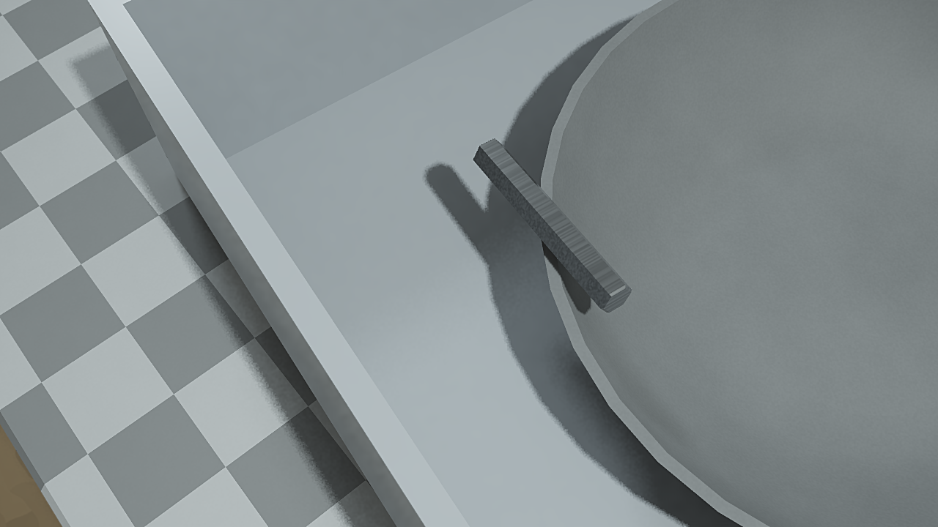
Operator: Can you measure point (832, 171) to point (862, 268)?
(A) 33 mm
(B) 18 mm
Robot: (A)
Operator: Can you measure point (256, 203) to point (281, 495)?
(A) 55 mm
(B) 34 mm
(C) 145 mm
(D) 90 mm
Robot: (D)
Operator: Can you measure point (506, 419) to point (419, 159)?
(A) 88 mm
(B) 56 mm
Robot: (A)
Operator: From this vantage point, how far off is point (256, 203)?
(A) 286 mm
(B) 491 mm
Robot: (A)
